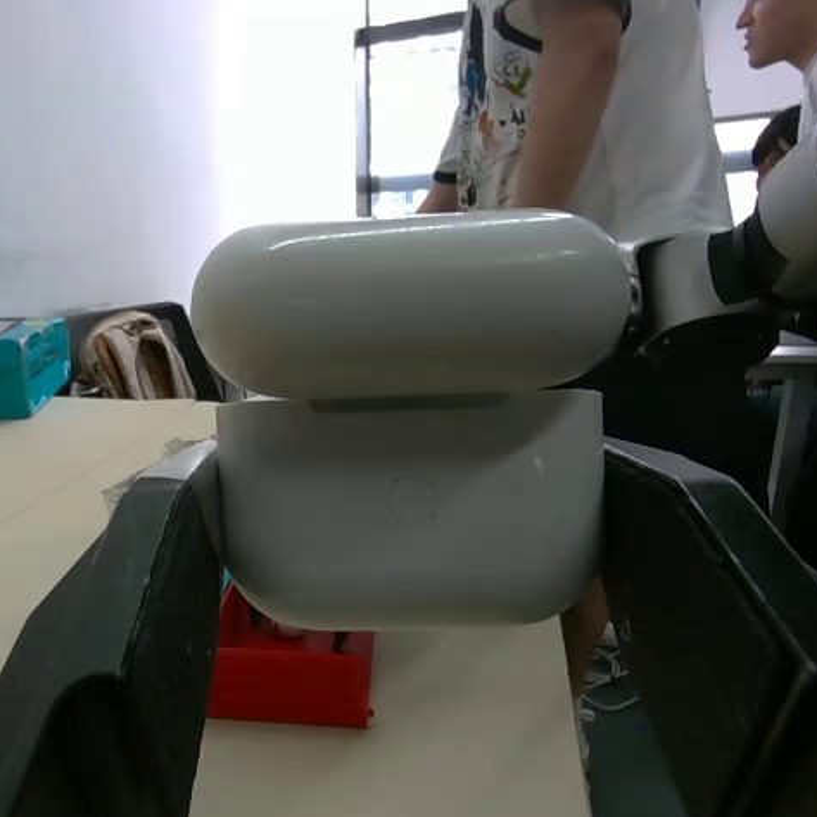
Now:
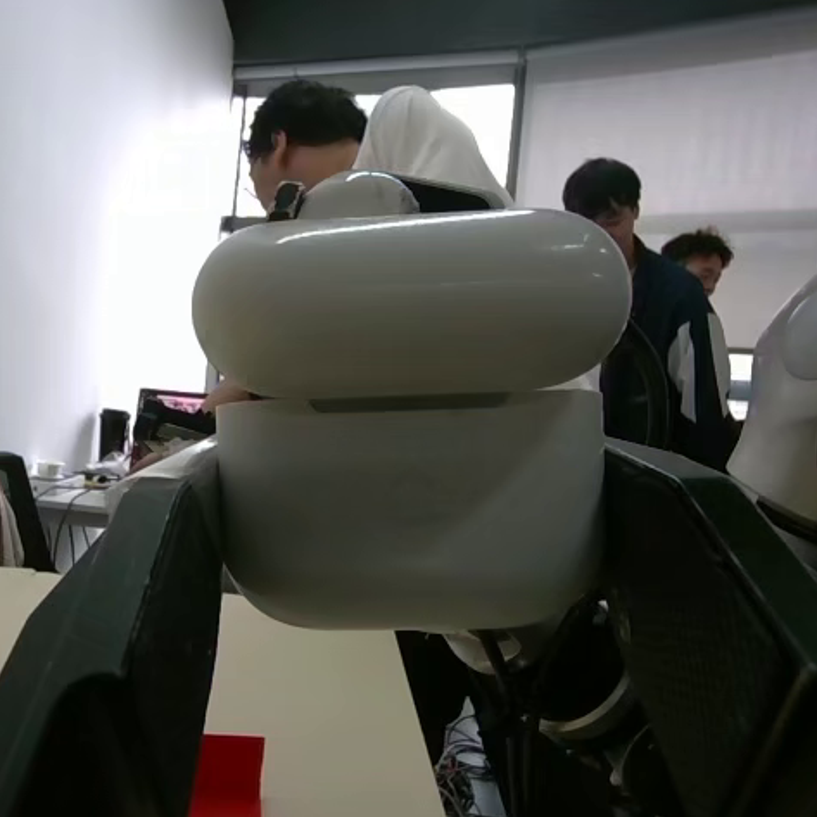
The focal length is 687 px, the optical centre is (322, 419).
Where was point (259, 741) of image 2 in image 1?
hidden
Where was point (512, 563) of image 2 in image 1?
on the gripper
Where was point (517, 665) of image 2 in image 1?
hidden
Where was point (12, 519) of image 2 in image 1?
[180, 361]
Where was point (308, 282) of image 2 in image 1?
moved
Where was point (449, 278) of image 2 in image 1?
moved
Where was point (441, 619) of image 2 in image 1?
on the gripper
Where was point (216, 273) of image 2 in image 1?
on the gripper
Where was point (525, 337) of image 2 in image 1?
on the gripper
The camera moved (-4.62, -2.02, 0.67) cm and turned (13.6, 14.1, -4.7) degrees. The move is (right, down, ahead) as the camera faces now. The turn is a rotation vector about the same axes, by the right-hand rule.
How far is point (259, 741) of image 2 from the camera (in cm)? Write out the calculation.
Match in image 1: hidden, so can't triangulate
Depth ≈ 37.9 cm
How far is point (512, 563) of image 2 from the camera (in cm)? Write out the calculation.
Match in image 1: it moves with the camera, so can't triangulate
Depth ≈ 8.3 cm
